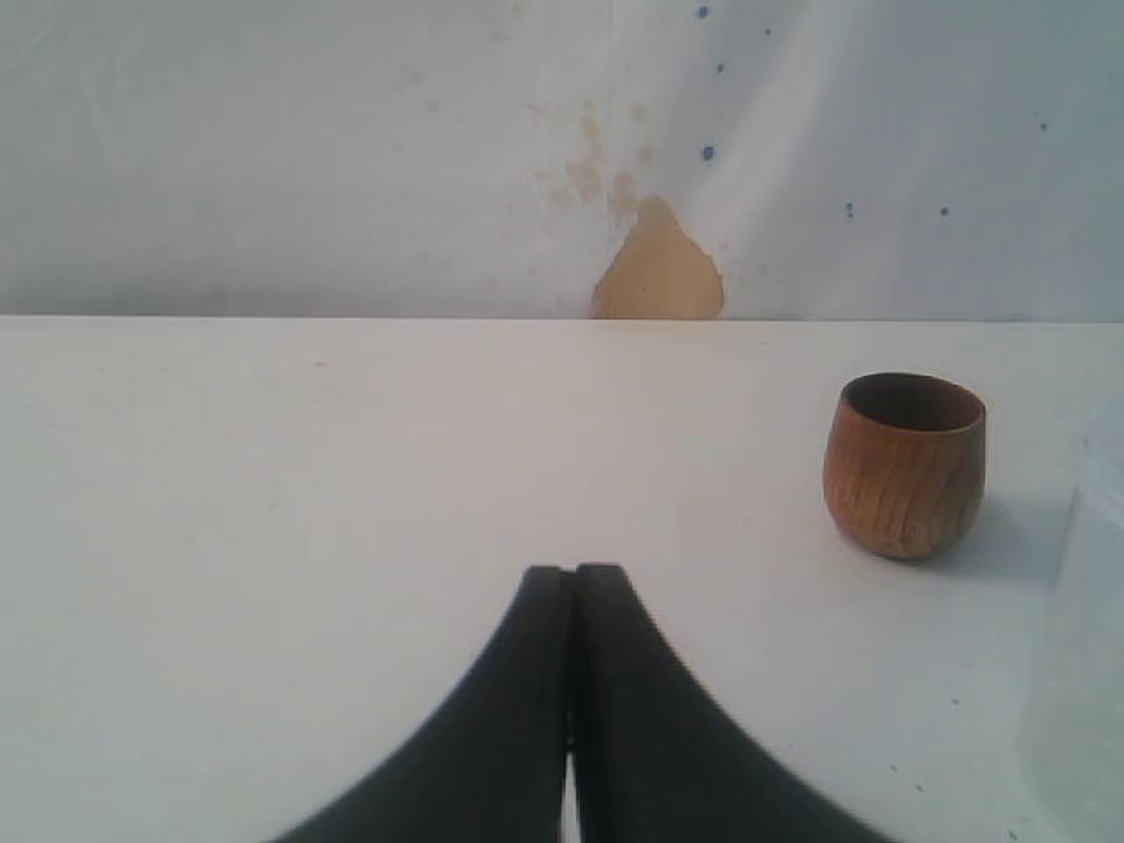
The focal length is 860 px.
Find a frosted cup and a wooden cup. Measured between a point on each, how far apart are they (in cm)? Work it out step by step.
Frosted cup: at (1072, 742), depth ≈ 29.8 cm
Wooden cup: at (907, 446), depth ≈ 39.6 cm
Gap in the image plane ≈ 9.5 cm
Depth gap = 39.6 - 29.8 = 9.8 cm
Distance = sqrt(gap in the image plane^2 + depth gap^2) = sqrt(9.5^2 + 9.8^2) = 13.6 cm
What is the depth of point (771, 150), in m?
0.709
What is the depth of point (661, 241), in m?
0.751
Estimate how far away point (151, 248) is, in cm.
78.0
